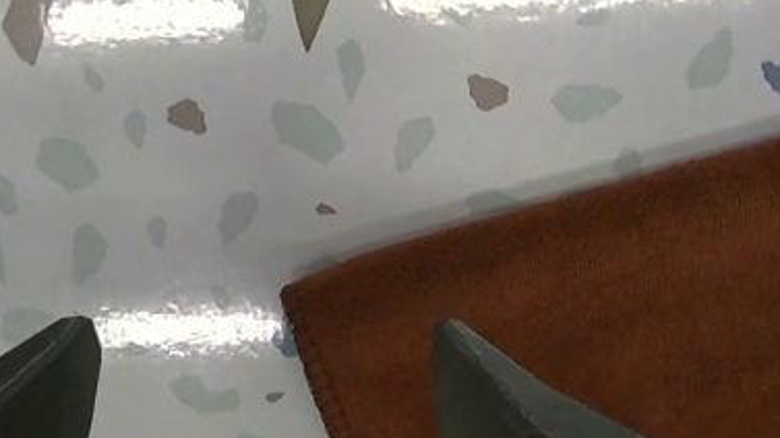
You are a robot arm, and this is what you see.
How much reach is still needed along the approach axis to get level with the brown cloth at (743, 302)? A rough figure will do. To be level with the brown cloth at (743, 302), the gripper must still advance 4 cm.
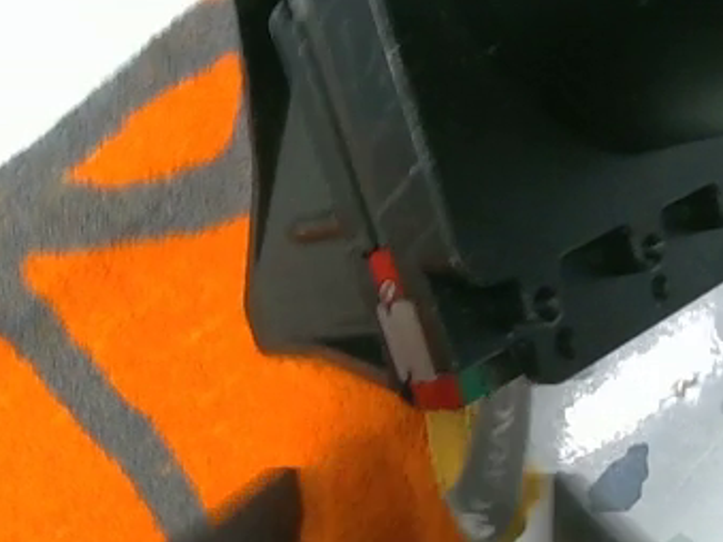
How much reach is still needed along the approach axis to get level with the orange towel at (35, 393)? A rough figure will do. To be level with the orange towel, the gripper must still advance 4 cm.
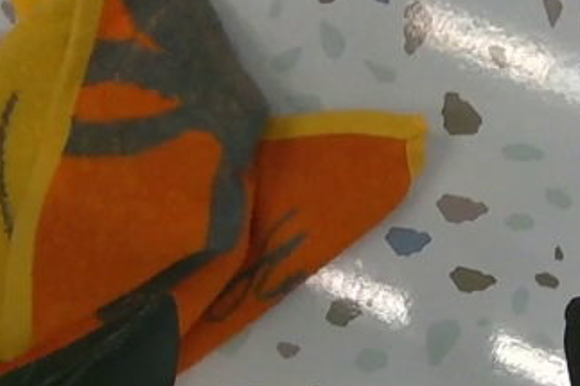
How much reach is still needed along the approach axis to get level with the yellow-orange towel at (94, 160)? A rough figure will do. To be level with the yellow-orange towel, the gripper must still advance 11 cm.
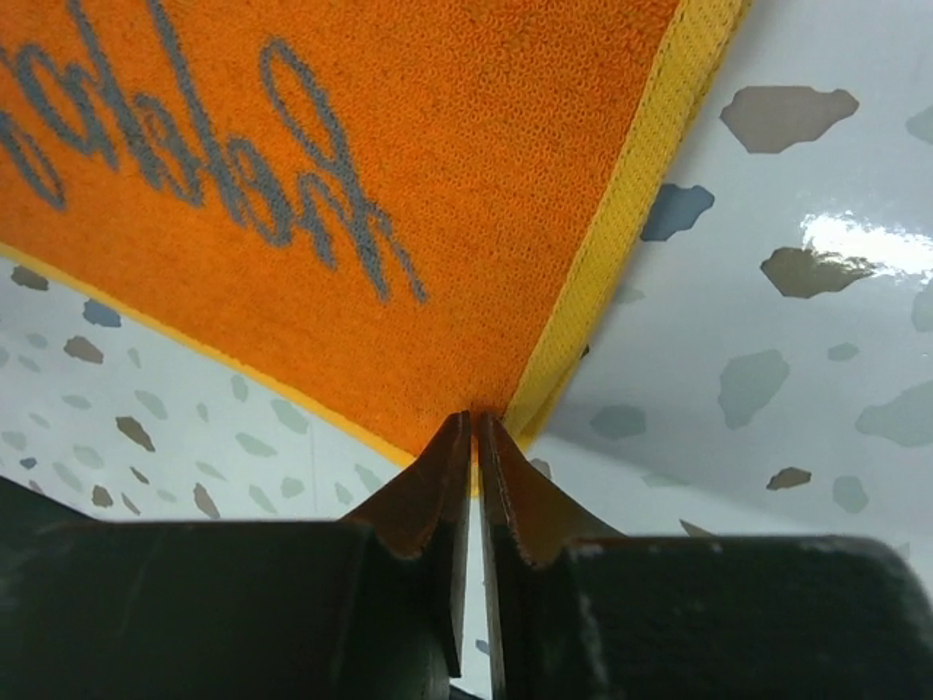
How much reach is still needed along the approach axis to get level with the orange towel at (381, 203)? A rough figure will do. To be level with the orange towel, the gripper must still advance 3 cm.
